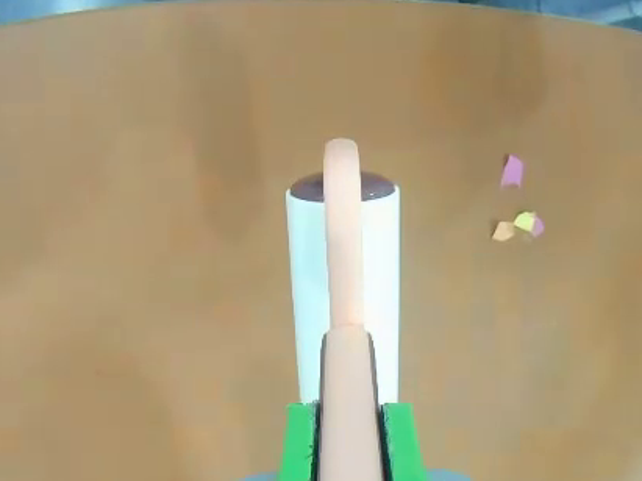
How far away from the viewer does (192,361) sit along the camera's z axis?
1.302 feet

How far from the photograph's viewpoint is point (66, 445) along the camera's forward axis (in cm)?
36.1

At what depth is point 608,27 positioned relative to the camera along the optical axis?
558mm

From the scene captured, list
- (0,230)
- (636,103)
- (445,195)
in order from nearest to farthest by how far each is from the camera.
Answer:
(0,230) → (445,195) → (636,103)

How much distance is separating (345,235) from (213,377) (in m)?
0.26

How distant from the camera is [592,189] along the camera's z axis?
54.8cm

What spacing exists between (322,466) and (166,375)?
29.1 cm

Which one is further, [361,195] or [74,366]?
[74,366]

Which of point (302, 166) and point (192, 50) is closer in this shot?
point (192, 50)

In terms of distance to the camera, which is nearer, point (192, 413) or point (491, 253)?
point (192, 413)

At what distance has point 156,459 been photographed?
0.39 m

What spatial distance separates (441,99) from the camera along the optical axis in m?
0.47

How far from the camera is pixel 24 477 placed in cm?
34.8

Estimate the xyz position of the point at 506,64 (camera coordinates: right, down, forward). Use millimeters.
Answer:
(173, -168, 498)

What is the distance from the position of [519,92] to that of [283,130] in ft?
0.79

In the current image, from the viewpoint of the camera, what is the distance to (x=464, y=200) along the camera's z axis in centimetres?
48.3

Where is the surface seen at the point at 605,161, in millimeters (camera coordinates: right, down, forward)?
(305, -90, 556)

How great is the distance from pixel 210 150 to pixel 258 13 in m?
0.11

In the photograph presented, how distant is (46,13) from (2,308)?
910mm

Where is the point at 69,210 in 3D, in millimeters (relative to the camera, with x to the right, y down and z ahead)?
(-171, -23, 362)

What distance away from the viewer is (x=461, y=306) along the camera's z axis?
485mm

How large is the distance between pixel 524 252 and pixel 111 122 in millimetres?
376

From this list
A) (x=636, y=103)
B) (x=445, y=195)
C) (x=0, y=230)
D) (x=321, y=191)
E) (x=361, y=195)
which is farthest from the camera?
(x=636, y=103)
